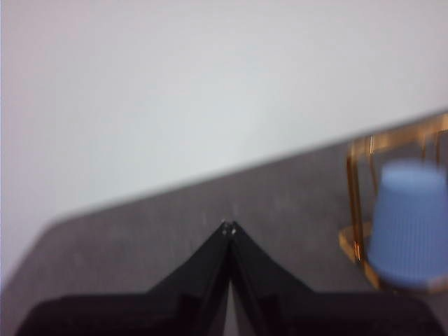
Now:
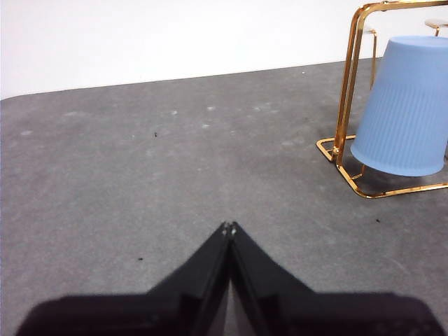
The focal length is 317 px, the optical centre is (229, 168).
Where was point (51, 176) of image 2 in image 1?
hidden
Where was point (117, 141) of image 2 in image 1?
[159, 262]
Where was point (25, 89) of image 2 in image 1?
[70, 213]
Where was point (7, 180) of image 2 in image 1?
hidden
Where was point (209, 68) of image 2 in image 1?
[226, 165]
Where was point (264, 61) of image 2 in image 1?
[274, 149]
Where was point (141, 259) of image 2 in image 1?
out of view
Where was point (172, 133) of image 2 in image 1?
hidden
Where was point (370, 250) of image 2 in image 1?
out of view
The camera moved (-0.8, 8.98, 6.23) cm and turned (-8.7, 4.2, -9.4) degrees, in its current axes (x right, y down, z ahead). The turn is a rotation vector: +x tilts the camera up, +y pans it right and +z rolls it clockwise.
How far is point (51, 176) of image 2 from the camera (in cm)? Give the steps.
In image 1: hidden, so can't triangulate
Depth by eye: about 38.8 cm
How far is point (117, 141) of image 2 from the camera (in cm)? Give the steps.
In image 1: (159, 262)
Lens distortion: small
Corrected for the turn = (159, 262) rotated by (8.7, -4.2, 9.4) degrees = (126, 199)
Shift in y = 199 - 141 = 58 px
Pixels from centre = 199 - 168 = 31 px
Depth = (focal length * move down - pixels from centre * move ahead) / shift = (317 * 8.98 - 31 * 6.23) / 58 = (2846.66 - 193.13) / 58 = 2653.53 / 58 = 45.8 cm
